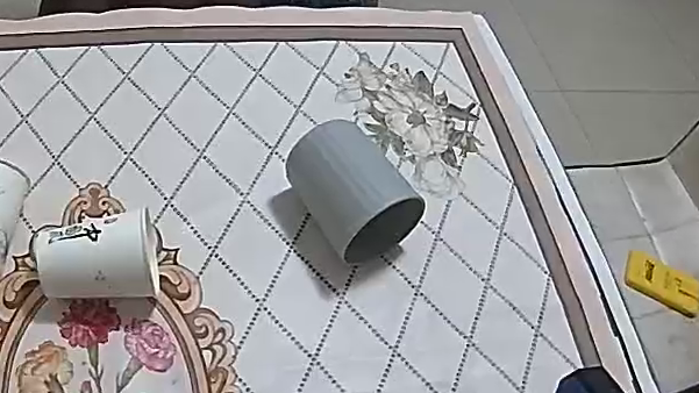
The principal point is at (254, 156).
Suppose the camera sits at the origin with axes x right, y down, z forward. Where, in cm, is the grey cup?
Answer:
(7.9, 1.6, 57.2)
